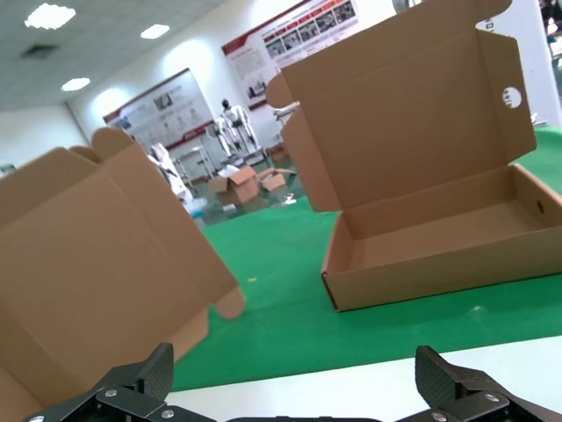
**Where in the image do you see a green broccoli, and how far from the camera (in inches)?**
I don't see a green broccoli.

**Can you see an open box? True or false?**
True.

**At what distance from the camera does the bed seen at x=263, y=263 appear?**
I don't see any bed in this image.

